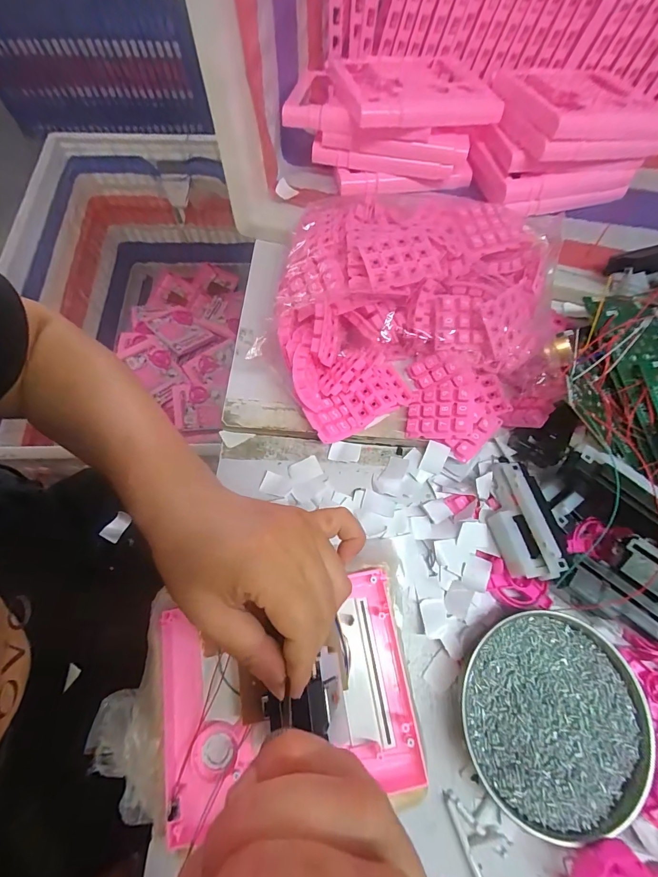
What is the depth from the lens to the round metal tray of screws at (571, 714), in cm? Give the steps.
Opposite edges: (559, 611), (559, 846)
Real size across the view ≈ 17.3 cm
Size in the image = 846 - 611 = 235 px
Focal length ≈ 370 px
Distance = focal length * real size / size in the image = 370 * 17.3 / 235 = 27.2 cm
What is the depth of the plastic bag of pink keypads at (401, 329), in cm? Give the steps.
Opposite edges: (276, 325), (557, 325)
Real size across the view ≈ 26.1 cm
Size in the image = 557 - 276 = 281 px
Distance = focal length * real size / size in the image = 370 * 26.1 / 281 = 34.4 cm
